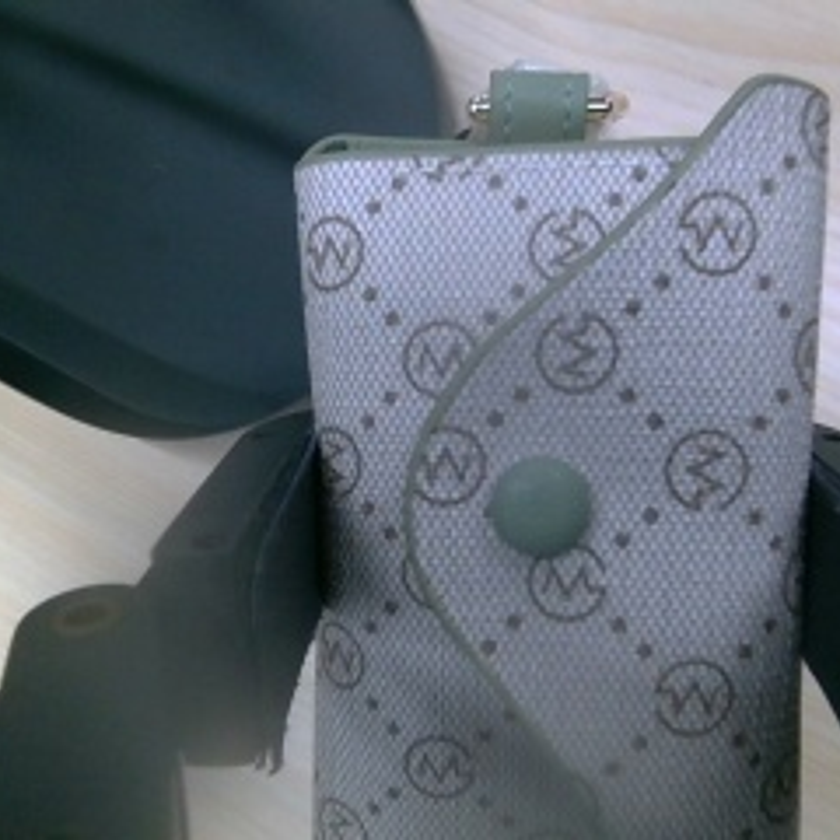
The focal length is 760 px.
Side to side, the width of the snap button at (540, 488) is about 1.0 centimetres.
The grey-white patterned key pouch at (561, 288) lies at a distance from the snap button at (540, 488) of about 2.0 centimetres.
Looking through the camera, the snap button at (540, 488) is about 7.8 centimetres away.
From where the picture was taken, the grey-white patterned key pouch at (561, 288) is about 7.7 centimetres away.
